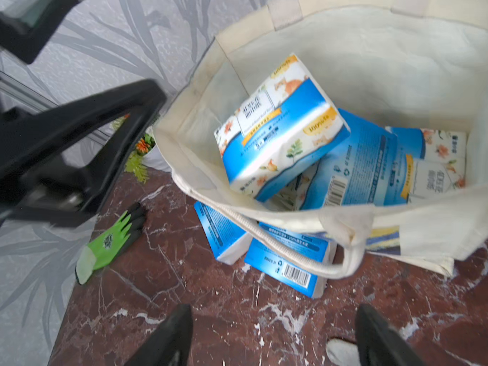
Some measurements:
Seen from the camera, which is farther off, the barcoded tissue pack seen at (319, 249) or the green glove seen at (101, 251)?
green glove

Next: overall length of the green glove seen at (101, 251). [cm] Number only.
25

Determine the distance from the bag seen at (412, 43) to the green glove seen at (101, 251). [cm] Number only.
80

